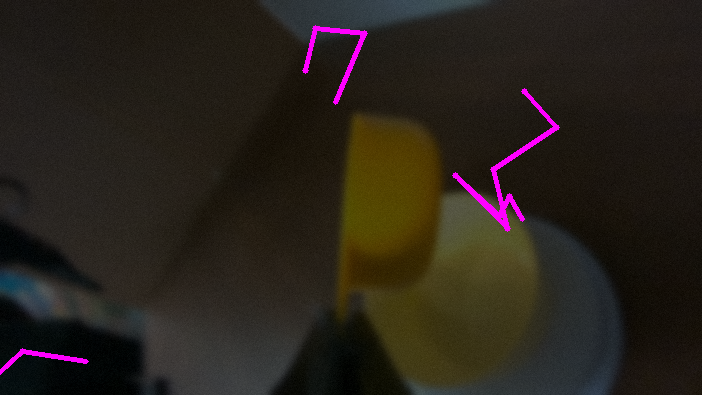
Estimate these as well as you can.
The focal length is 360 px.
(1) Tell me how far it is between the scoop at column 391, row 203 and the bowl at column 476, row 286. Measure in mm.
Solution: Looks like 175 mm.
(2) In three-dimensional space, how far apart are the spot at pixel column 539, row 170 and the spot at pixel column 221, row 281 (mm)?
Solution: About 547 mm.
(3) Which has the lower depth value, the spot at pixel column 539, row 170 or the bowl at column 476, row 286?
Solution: The bowl at column 476, row 286 is closer to the camera.
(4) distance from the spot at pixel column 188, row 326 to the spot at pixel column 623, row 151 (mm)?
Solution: Close to 692 mm.
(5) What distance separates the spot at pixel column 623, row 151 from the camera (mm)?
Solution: Maybe 259 mm.
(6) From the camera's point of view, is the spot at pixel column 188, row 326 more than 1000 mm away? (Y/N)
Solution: N.
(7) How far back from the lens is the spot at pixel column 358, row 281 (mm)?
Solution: I'd say 102 mm.
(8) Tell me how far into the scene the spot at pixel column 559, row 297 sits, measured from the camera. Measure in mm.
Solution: Estimated at 206 mm.
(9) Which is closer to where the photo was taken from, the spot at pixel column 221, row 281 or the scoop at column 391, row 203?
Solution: The scoop at column 391, row 203 is closer to the camera.
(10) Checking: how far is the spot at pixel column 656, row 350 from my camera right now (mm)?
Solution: Somewhere near 198 mm.
